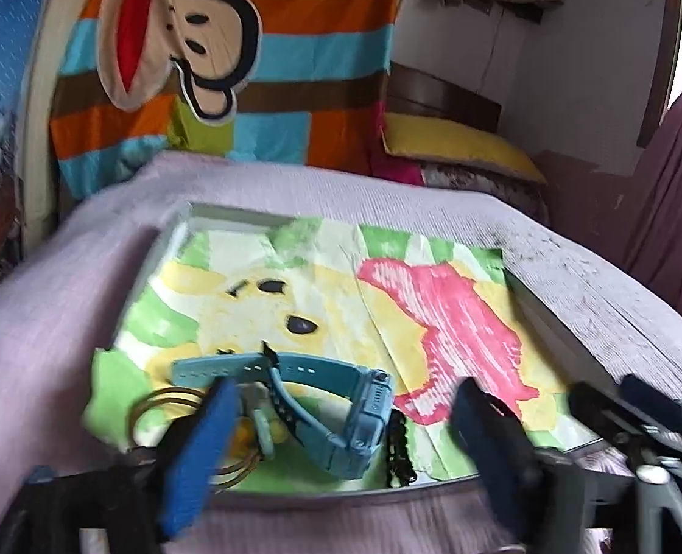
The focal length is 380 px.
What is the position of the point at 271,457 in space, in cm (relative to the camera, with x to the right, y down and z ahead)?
(-3.0, 7.9, 14.8)

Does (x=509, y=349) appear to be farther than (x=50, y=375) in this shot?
Yes

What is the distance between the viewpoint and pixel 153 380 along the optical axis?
0.162m

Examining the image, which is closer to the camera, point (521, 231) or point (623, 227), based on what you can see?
point (521, 231)

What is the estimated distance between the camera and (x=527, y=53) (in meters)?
1.540

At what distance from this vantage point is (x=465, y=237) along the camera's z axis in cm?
50.3

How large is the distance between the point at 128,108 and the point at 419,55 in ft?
4.181

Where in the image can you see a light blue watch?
[345, 422]

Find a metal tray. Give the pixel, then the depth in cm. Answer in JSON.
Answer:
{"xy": [552, 324], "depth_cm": 33.1}

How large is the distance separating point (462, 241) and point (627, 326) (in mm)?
255

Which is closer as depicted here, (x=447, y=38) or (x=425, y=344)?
(x=425, y=344)

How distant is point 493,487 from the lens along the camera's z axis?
2.98 inches

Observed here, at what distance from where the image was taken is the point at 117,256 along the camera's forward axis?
241 mm

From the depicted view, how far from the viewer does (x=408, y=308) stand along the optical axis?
0.321m

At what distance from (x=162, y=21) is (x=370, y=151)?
92.5 centimetres

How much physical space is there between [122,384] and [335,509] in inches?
4.30

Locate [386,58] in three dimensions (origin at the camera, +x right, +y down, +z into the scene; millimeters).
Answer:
(176, -861, 1291)

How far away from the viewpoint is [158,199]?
371 mm

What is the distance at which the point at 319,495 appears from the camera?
129 mm
